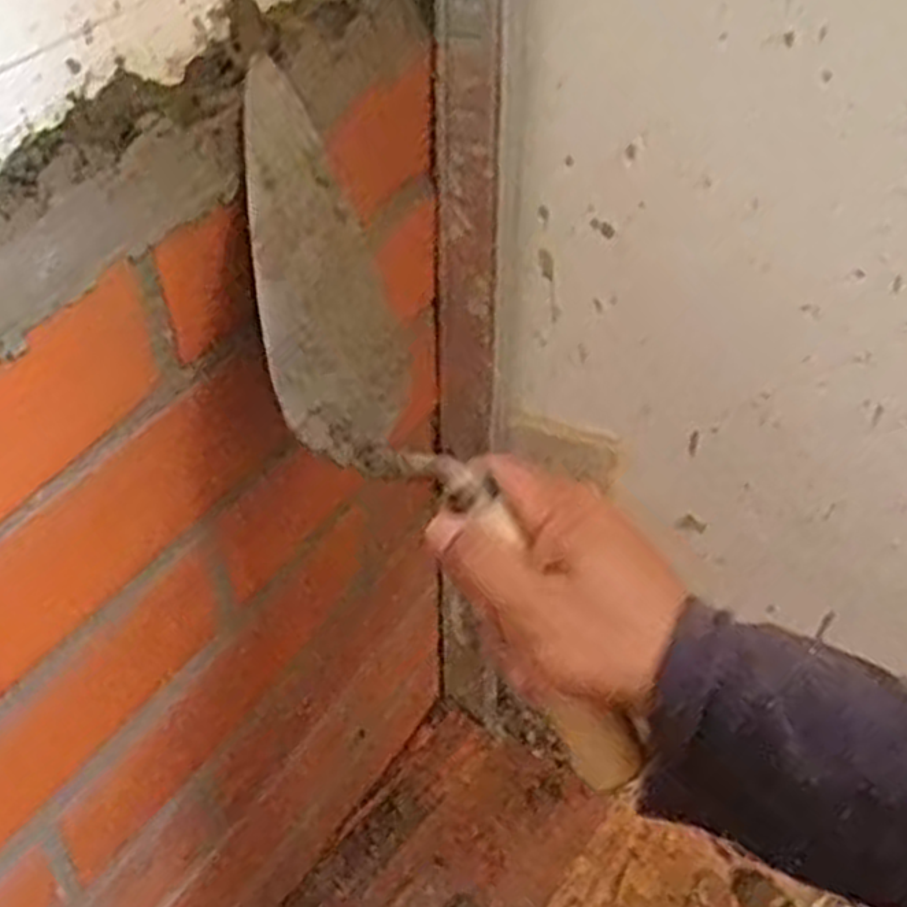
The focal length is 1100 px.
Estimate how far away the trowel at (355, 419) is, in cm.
44.1
